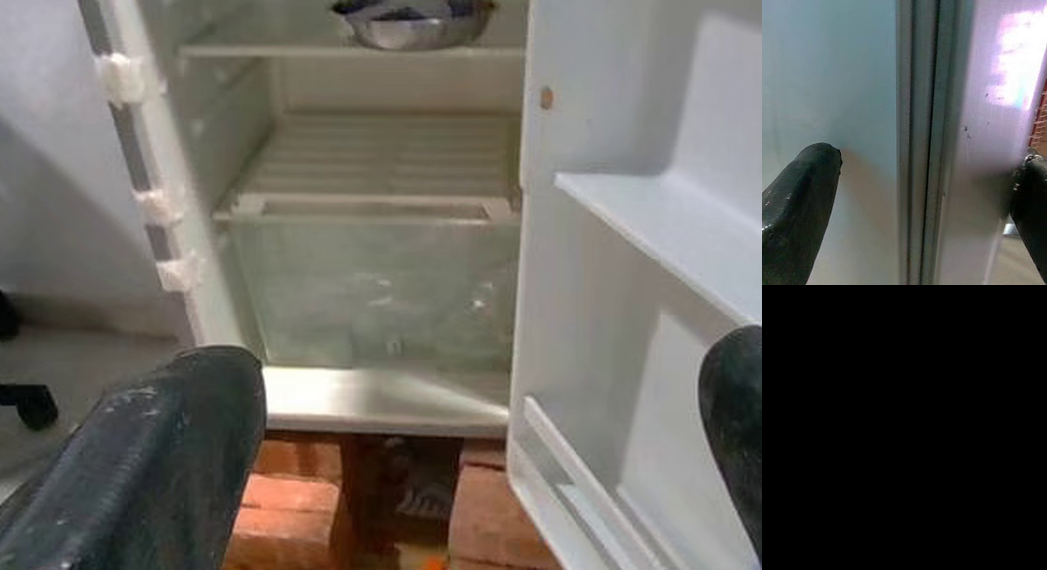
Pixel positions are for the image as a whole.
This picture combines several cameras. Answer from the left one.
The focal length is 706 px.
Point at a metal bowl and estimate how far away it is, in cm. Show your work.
Pixel: (410, 14)
Edge pixels: (331, 12), (495, 12)
Apparent size = 495 - 331 = 164 px
True size: about 15.6 cm
Distance from the camera = focal length * true size / apparent size = 706 * 15.6 / 164 = 67.2 cm
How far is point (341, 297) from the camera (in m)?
0.896
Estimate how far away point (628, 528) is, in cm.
58.2
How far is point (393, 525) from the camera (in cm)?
105.2
